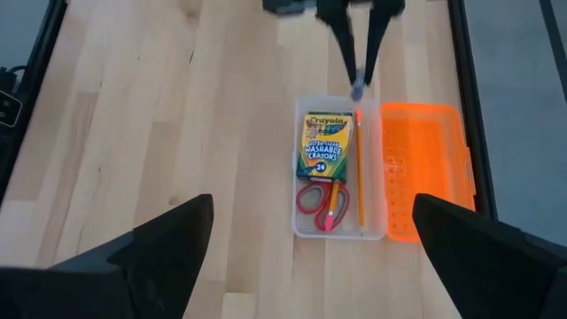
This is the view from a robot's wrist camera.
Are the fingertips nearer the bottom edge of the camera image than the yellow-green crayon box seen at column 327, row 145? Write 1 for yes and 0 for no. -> 1
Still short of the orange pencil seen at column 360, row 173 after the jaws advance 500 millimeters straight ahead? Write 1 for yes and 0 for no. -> 0
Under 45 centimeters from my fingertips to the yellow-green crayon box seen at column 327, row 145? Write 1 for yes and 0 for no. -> 1
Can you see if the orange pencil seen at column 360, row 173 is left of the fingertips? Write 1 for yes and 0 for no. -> 0
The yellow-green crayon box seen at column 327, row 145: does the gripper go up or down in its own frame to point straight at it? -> down
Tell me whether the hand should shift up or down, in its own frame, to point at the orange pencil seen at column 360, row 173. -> down
